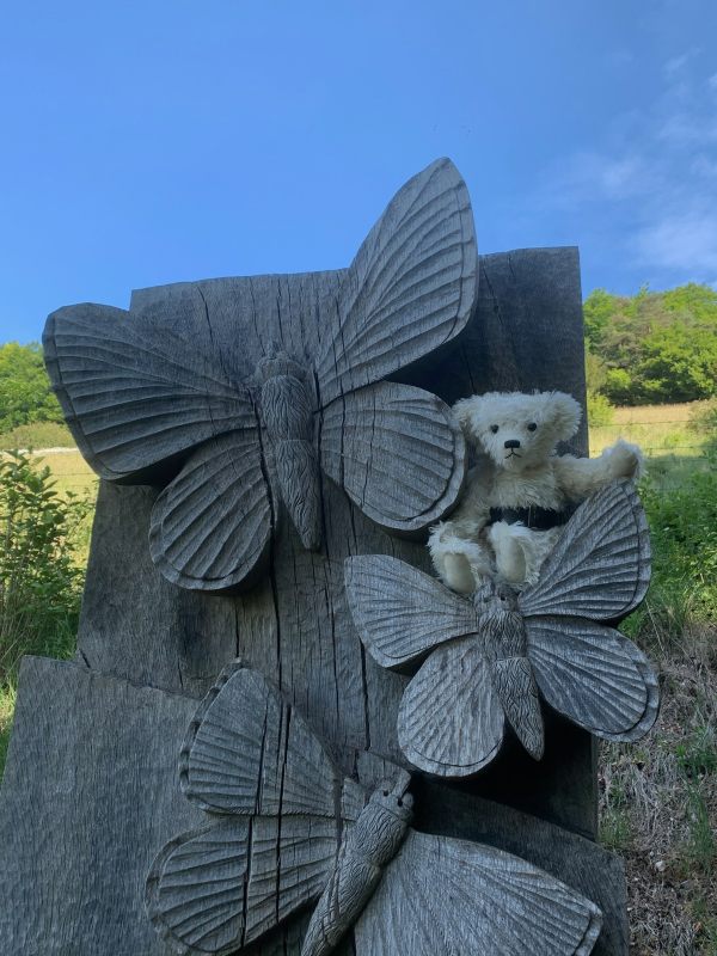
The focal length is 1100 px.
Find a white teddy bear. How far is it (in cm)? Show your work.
Position in the image: (519, 485)
Opposite edges: (457, 590), (571, 397)
Apparent span = √((571 − 457)² + (590 − 397)²) = 224 px
True span ≈ 22.0 cm
Depth = focal length × true span ÷ apparent span = 1100 × 22.0 ÷ 224 = 108.0 cm
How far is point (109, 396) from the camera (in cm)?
116.9
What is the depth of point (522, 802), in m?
1.034
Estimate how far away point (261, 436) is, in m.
1.163
